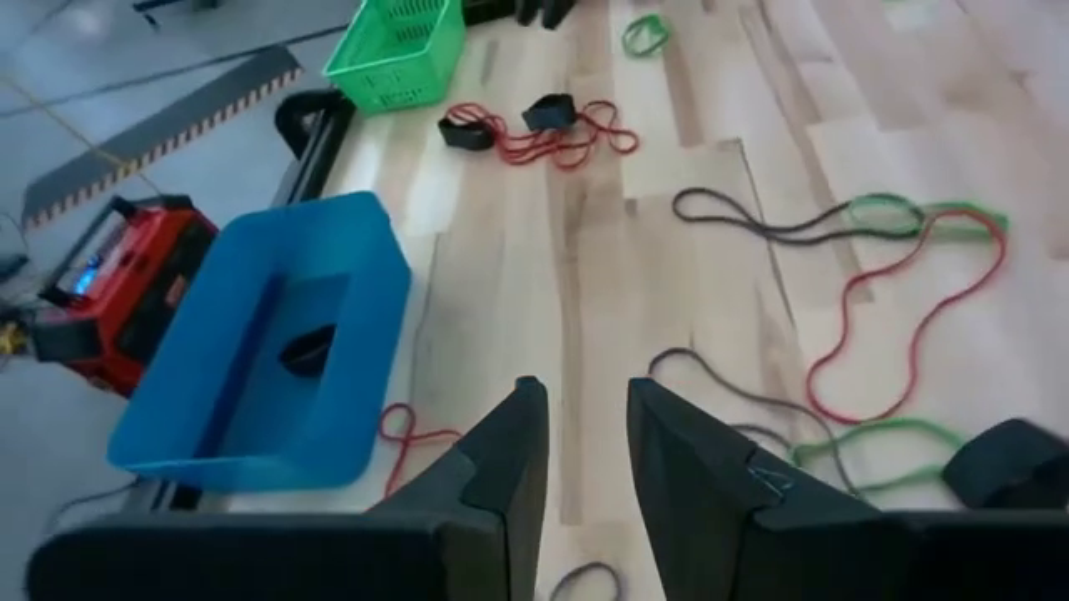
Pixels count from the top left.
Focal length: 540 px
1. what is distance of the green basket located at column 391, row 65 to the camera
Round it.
49 cm.
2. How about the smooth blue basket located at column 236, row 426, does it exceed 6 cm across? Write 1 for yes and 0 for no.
1
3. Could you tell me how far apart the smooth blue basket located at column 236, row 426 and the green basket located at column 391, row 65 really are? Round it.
34 cm.
